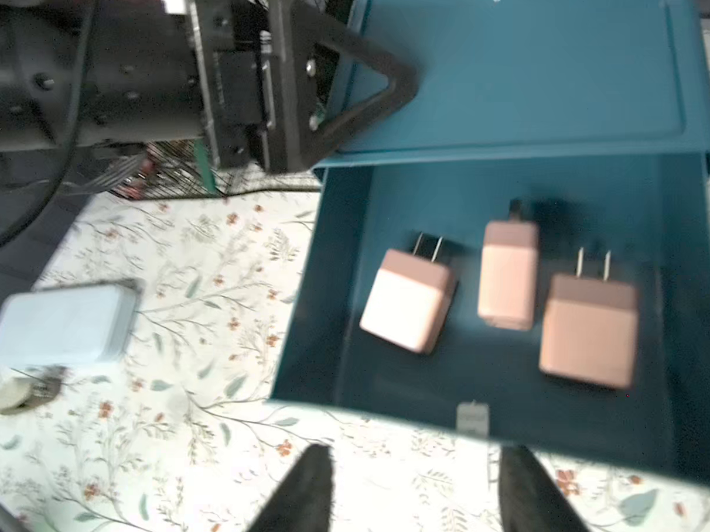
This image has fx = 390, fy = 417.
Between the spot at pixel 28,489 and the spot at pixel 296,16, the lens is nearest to the spot at pixel 296,16.
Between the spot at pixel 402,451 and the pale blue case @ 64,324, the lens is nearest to the spot at pixel 402,451.
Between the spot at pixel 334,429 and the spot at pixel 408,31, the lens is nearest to the spot at pixel 408,31.
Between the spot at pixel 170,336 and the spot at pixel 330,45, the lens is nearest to the spot at pixel 330,45.
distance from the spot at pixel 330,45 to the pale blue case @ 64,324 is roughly 55.3 cm
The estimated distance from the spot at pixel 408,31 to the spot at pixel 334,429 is 33.1 cm.
